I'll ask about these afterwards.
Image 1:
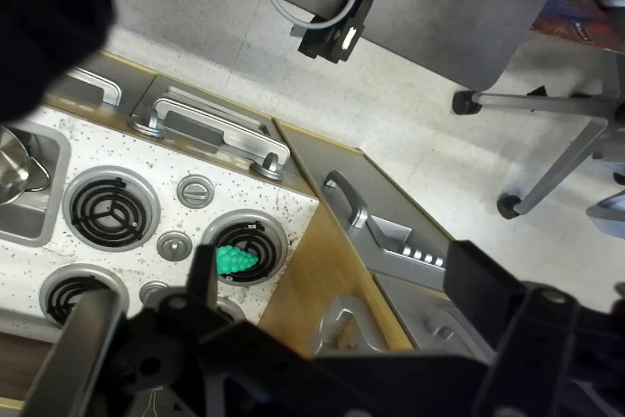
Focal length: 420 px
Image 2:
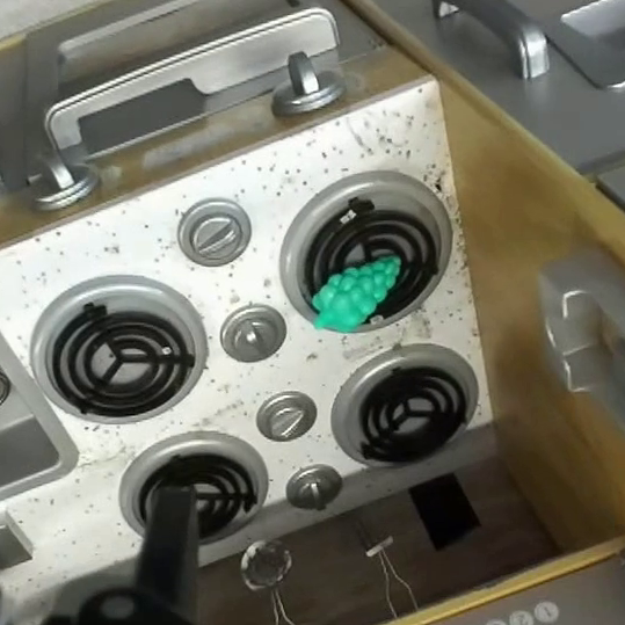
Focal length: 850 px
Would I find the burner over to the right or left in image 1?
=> left
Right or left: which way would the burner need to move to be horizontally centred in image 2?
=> right
